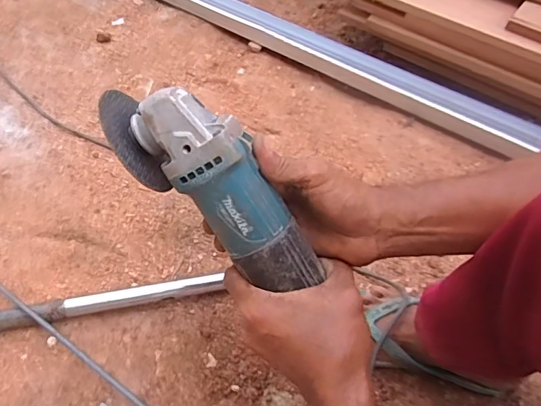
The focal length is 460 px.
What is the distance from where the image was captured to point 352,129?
2.915 feet

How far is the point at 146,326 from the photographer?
61.1 centimetres

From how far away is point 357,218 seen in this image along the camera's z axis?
37.9 centimetres

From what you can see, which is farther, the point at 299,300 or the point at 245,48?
the point at 245,48

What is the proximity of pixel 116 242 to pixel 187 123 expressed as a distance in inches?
16.42

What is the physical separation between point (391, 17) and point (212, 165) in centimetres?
72.4

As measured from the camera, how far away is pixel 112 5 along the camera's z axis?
104.6cm

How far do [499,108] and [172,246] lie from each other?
67.3 cm

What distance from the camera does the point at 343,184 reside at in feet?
1.243

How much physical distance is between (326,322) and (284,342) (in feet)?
0.116

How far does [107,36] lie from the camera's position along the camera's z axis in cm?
96.6

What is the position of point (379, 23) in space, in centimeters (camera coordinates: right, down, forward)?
(21.5, -36.3, 95.0)

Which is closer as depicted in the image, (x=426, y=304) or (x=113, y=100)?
(x=113, y=100)

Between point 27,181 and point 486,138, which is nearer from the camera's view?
point 27,181

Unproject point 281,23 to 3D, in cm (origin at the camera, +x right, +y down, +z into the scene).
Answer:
(2.1, -40.0, 102.5)

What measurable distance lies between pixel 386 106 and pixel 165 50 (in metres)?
0.477

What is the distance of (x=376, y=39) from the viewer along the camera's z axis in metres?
1.044

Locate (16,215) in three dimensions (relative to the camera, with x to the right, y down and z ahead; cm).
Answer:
(-39.2, 1.9, 67.6)

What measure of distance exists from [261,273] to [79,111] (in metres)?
0.637

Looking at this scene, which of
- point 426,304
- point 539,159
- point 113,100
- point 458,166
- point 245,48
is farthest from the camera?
point 245,48

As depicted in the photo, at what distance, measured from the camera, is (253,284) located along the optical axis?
1.272ft

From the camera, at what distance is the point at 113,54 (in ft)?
3.091

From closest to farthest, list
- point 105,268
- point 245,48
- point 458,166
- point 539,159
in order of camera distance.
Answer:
1. point 539,159
2. point 105,268
3. point 458,166
4. point 245,48
